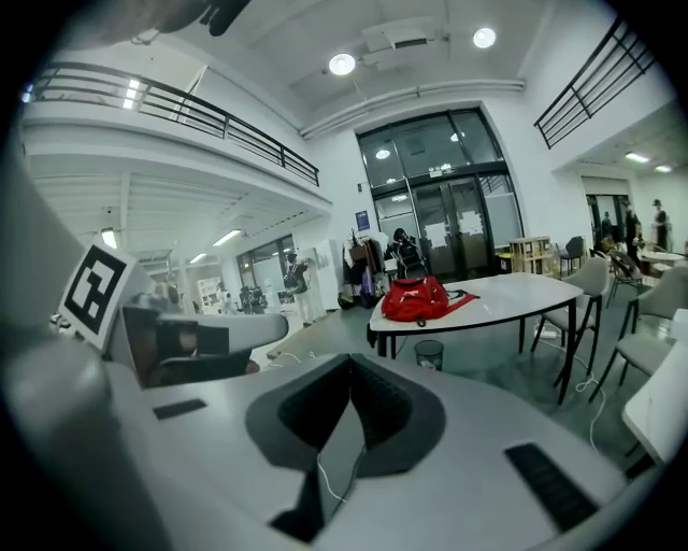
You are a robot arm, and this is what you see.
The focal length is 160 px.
distance camera the spot at 484,335
A) 7.6 feet
B) 12.2 feet
C) 4.7 feet
Answer: C) 4.7 feet
Please tell me the depth of the spot at 324,244 as seen from the camera.
A) 12.2 feet
B) 17.2 feet
Answer: A) 12.2 feet
What's the distance to the spot at 335,210 from the camera position?
A) 12.7 feet
B) 7.9 feet
C) 3.1 feet
D) 4.9 feet
Answer: A) 12.7 feet
